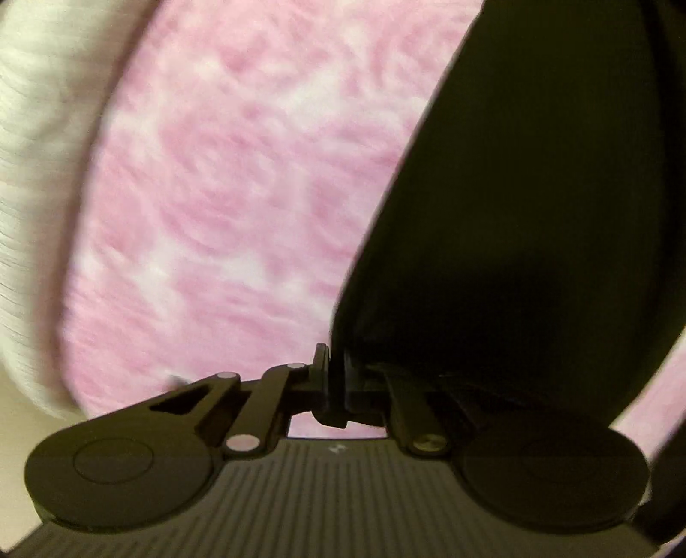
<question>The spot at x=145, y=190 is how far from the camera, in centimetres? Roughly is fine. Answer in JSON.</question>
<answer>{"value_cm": 21}</answer>
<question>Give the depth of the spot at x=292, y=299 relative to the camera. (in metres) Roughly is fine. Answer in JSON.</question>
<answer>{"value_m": 0.19}</answer>
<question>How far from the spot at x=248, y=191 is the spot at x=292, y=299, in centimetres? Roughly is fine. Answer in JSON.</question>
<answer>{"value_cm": 7}</answer>
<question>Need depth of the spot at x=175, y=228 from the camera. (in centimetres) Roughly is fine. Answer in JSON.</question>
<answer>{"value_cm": 21}</answer>
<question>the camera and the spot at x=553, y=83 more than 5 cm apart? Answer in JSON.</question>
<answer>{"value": true}</answer>
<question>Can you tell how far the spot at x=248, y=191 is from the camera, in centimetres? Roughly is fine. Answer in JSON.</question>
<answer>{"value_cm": 18}</answer>
